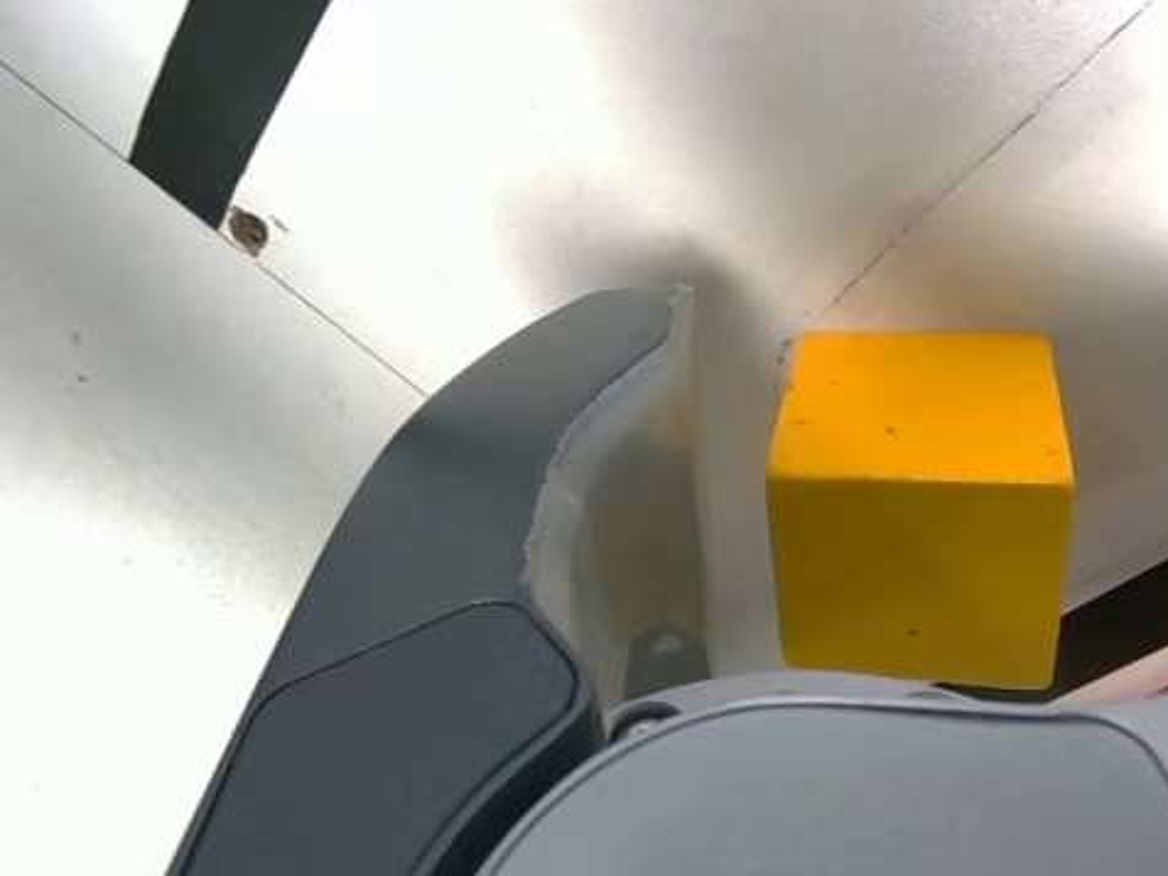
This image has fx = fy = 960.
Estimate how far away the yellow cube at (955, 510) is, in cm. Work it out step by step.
Physical size ~ 3.9 cm
Edge pixels: (768, 508), (1070, 512)
Size in pixels = sqrt((1070 - 768)**2 + (512 - 508)**2) = 302 px
Distance = focal length * physical size / size in pixels = 960 * 3.9 / 302 = 12.4 cm
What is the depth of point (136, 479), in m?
0.226
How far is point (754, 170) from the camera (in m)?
0.150
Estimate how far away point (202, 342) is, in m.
0.197
